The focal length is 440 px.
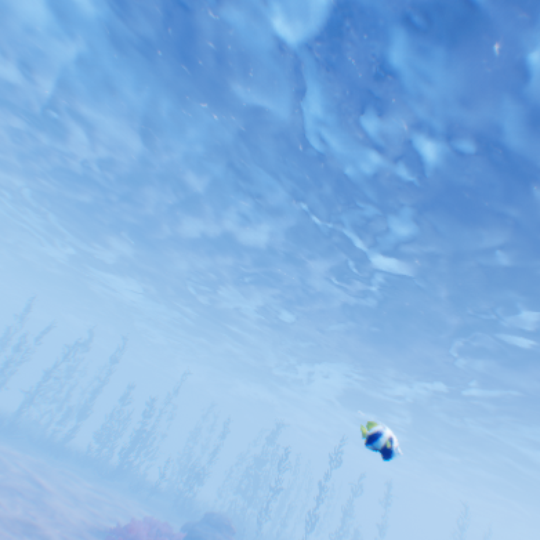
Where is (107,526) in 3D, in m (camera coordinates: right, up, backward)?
(-5.86, -9.37, -16.35)

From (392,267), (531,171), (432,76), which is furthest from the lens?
(392,267)

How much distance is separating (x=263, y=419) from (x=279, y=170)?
63713 mm

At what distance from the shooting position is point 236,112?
46.4 feet

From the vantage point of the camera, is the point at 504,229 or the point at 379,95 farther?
the point at 504,229

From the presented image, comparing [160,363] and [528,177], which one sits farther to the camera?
[160,363]

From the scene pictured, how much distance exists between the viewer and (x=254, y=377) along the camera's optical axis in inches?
1859

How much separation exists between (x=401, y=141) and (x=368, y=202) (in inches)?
120

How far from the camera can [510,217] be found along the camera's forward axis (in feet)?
40.7

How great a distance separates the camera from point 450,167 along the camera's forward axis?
11.9m

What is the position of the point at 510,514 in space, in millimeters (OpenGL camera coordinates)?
(30115, -30557, -51704)

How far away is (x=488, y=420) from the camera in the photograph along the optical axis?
2727cm

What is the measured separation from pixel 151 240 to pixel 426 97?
63.9 ft

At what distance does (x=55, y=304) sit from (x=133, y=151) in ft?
162

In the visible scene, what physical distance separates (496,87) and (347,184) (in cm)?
569

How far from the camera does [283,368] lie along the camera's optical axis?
38463mm

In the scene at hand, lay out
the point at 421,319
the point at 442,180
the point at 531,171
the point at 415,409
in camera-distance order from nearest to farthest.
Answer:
the point at 531,171
the point at 442,180
the point at 421,319
the point at 415,409

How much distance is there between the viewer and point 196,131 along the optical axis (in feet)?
52.3

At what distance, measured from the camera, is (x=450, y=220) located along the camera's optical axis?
13650mm

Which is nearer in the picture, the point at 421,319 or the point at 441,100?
the point at 441,100

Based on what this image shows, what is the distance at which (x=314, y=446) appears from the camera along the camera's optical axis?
75452 millimetres

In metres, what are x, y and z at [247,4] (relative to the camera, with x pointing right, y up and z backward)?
(-0.47, 6.30, -10.86)

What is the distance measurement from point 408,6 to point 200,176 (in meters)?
10.8
